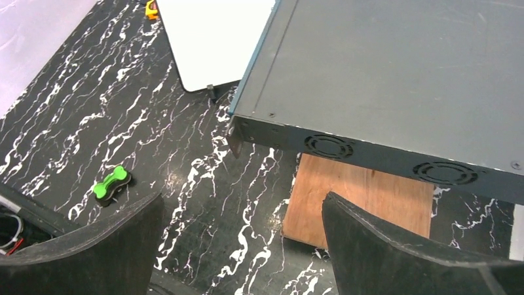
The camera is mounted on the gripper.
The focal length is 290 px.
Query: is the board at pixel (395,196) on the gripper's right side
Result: yes
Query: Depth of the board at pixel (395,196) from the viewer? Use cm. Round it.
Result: 47 centimetres.
